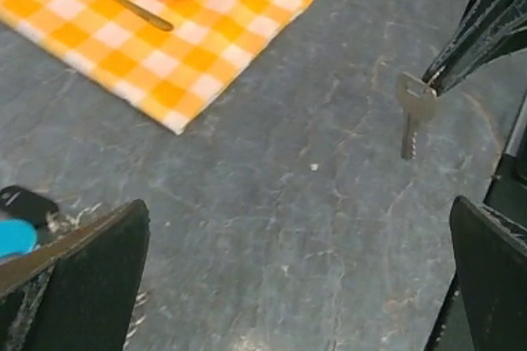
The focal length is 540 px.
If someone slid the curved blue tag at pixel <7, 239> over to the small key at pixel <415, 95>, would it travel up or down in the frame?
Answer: up
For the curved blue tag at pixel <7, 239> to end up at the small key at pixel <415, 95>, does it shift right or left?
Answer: right
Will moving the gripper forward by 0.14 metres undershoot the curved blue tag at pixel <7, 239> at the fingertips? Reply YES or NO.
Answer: NO
